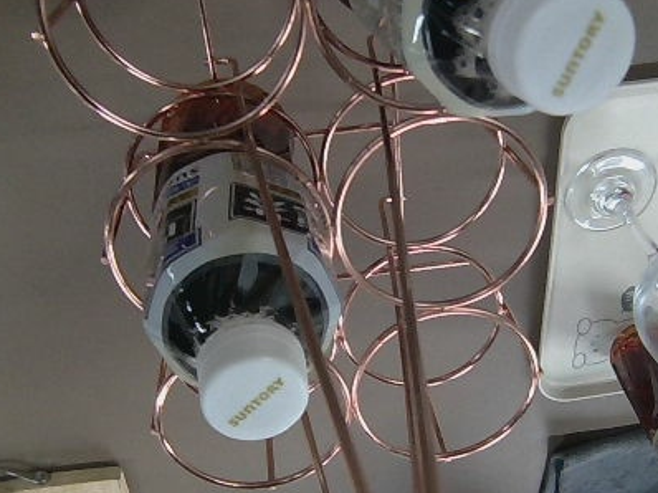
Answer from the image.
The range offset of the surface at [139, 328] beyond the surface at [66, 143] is 102 millimeters.
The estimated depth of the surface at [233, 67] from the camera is 459 millimeters.
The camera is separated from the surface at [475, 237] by 573 millimeters.
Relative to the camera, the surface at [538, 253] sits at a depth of 589 millimeters.
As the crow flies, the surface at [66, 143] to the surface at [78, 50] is 64 millimeters.
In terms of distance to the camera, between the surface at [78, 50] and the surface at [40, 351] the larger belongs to the surface at [40, 351].
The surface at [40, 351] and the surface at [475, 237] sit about 344 millimeters from each other.
